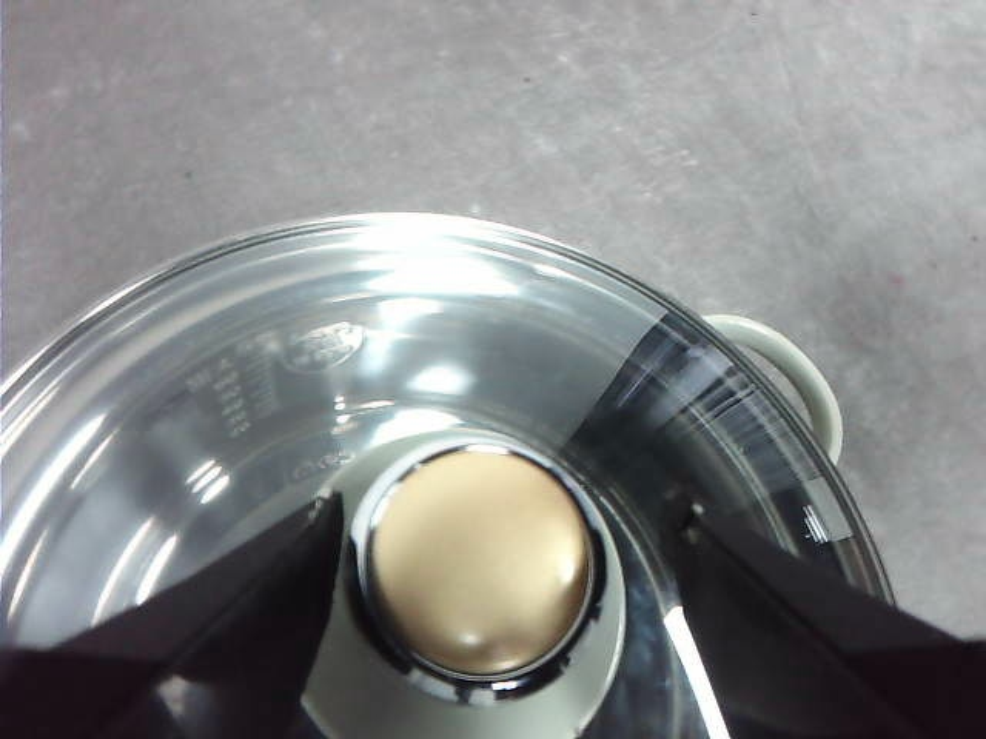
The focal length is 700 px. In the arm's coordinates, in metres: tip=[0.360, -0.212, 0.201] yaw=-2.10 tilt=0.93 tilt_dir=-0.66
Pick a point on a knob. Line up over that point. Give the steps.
Knob: at (479, 562)
Going straight down, the gripper lands at: (504, 511)
Error right in the image ≈ -0.005 m
Error up in the image ≈ -0.012 m
Image right, in the arm's axes = (cos(yaw), sin(yaw)) = (cos(-2.10), sin(-2.10)) = (-0.505, -0.863)
Image up, in the arm's axes = (-sin(yaw), cos(yaw)) = (0.863, -0.505)
Move = error right × image right + error up × image up = -0.005 × (-0.505, -0.863) + (-0.012) × (0.863, -0.505) = (-0.008, 0.010) m
Goal = tip + move = (0.360, -0.212) + (-0.008, 0.010) = (0.352, -0.202) m
Length of the move = √((-0.008)² + 0.010²) = 0.013 m
Lined up before moving (within 0.02 m)? 0.013 < 0.02, so yes
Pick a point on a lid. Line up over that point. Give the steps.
Lid: at (308, 371)
Going straight down, the gripper lands at: (504, 511)
Error right in the image ≈ -0.051 m
Error up in the image ≈ 0.071 m
Image right, in the arm's axes = (cos(yaw), sin(yaw)) = (cos(-2.10), sin(-2.10)) = (-0.505, -0.863)
Image up, in the arm's axes = (-sin(yaw), cos(yaw)) = (0.863, -0.505)
Move = error right × image right + error up × image up = -0.051 × (-0.505, -0.863) + 0.071 × (0.863, -0.505) = (0.087, 0.008) m
Goal = tip + move = (0.360, -0.212) + (0.087, 0.008) = (0.447, -0.204) m
Length of the move = √(0.087² + 0.008²) = 0.087 m
Lined up before moving (within 0.02 m)? 0.087 ≥ 0.02, so no
